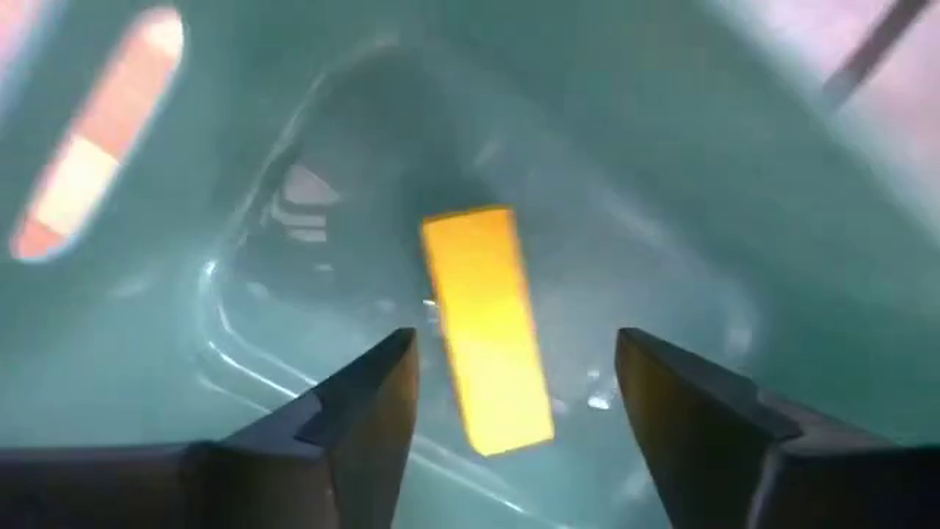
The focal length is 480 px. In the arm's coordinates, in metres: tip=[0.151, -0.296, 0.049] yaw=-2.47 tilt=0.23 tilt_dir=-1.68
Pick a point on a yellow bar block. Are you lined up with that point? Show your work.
Yellow bar block: pixel (489, 331)
Going straight down, the gripper lands at: (499, 310)
Gap right in the picture ≈ -0.003 m
Gap up in the picture ≈ -0.007 m
Picture right, in the arm's axes = (cos(yaw), sin(yaw)) = (cos(-2.47), sin(-2.47)) = (-0.783, -0.622)
Picture up, in the arm's axes = (-sin(yaw), cos(yaw)) = (0.622, -0.783)
Move = gap right * picture right + gap up * picture up = -0.003 * (-0.783, -0.622) + (-0.007) * (0.622, -0.783) = (-0.002, 0.007) m
New position = tip + move = (0.151, -0.296) + (-0.002, 0.007) = (0.149, -0.289) m
Length of the move = sqrt((-0.002)^2 + 0.007^2) = 0.007 m
Lined up (within 0.02 m)? 0.007 < 0.02, so yes
